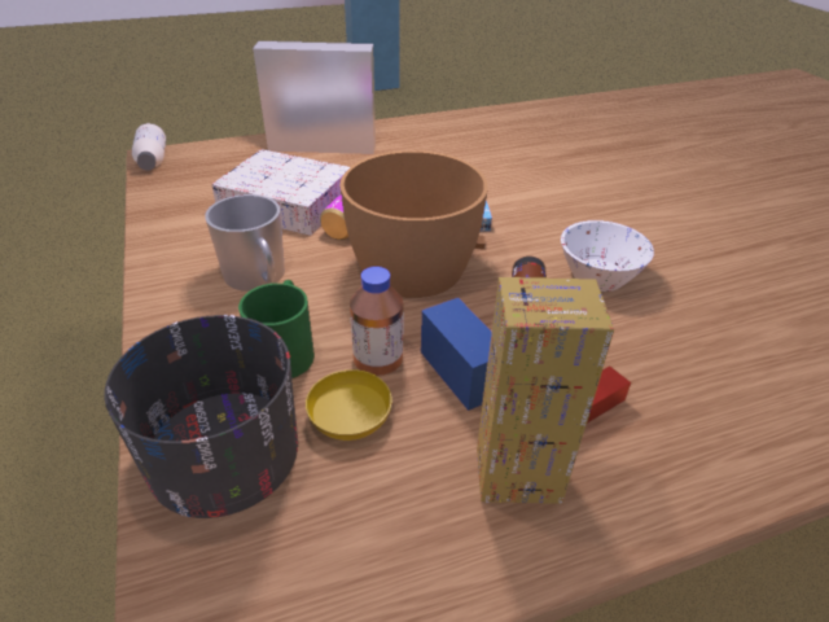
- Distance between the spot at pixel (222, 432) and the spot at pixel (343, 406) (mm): 126
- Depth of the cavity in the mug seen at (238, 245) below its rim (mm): 95
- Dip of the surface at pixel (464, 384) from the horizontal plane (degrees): 90
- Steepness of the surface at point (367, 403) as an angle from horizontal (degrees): 0
